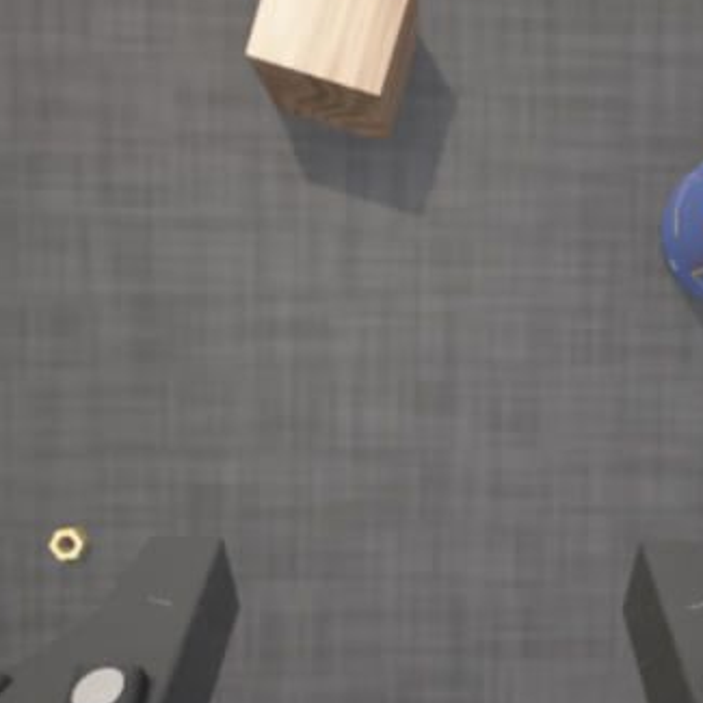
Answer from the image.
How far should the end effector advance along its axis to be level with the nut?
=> 0.099 meters
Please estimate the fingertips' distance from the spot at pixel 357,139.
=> 0.184 meters
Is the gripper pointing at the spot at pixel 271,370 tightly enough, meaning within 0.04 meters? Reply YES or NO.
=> NO
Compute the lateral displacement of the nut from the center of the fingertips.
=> 0.132 meters left
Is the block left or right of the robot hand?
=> left
